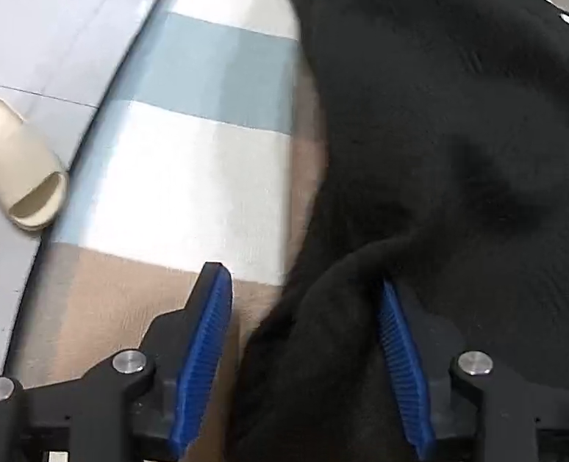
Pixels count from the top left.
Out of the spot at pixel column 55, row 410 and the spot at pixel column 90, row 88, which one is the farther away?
spot at pixel column 90, row 88

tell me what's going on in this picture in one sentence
a gripper with blue-lined fingers is over a black piece of fabric spread on a brown, white and blue-grey checked surface, with a beige slipper on the tiled floor to the left.

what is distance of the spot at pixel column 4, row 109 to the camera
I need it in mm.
739

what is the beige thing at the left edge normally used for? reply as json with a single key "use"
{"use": "wearing on the foot"}

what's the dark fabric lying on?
a checked cloth-like surface

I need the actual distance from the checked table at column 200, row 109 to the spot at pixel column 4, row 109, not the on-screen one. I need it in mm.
760

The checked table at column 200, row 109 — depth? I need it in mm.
195

